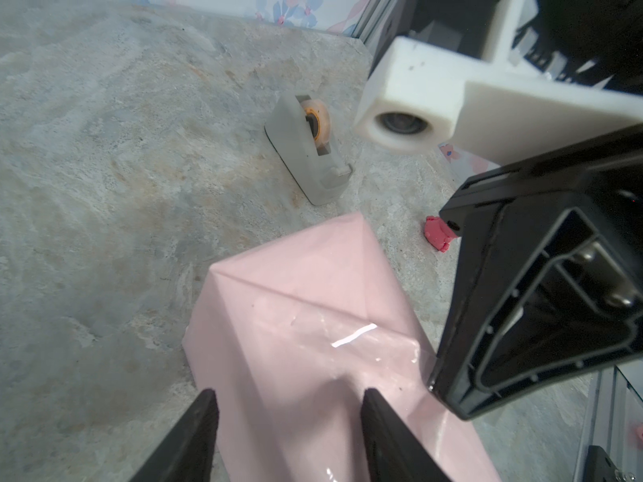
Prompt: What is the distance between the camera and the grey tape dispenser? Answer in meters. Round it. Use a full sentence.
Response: The distance from the camera to the grey tape dispenser comes out to 0.29 m.

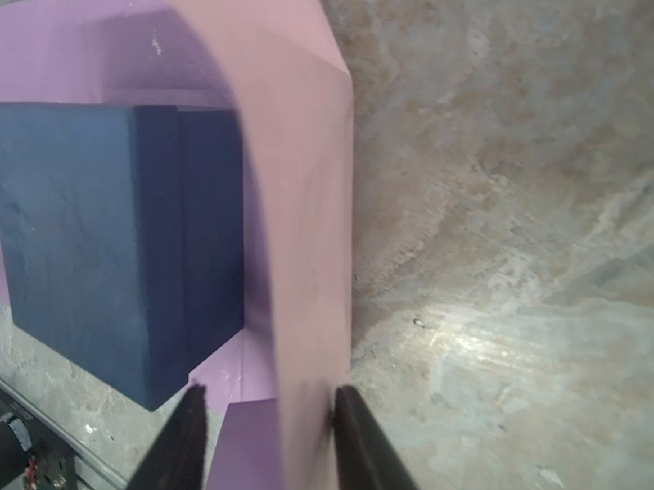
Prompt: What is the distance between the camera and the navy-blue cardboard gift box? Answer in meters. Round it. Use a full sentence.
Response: The distance from the camera to the navy-blue cardboard gift box comes out to 0.17 m.

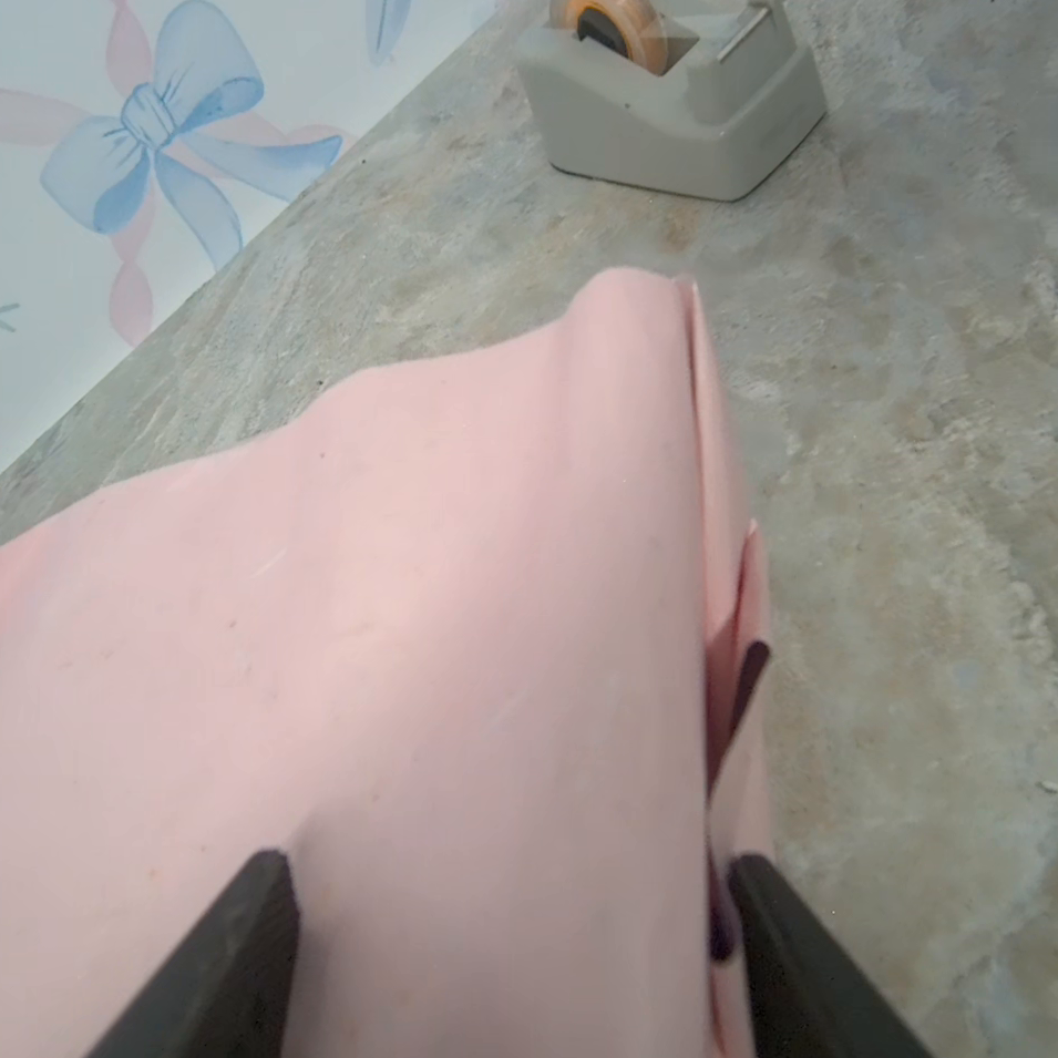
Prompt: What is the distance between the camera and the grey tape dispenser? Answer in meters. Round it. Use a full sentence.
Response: The distance from the camera to the grey tape dispenser comes out to 0.26 m.

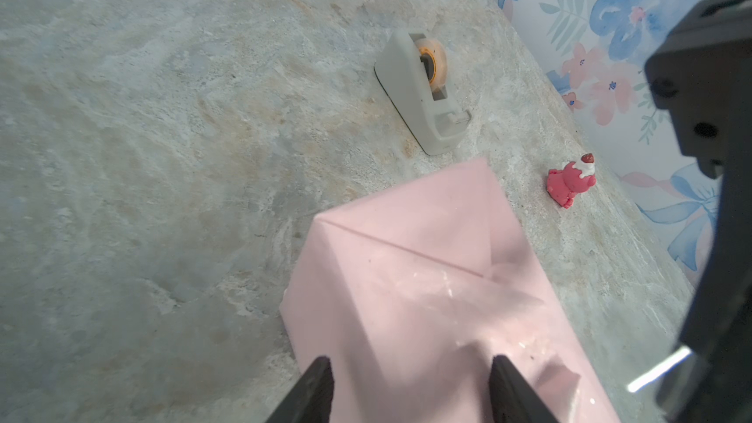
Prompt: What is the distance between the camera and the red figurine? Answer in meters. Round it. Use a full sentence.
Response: The distance from the camera to the red figurine comes out to 0.36 m.

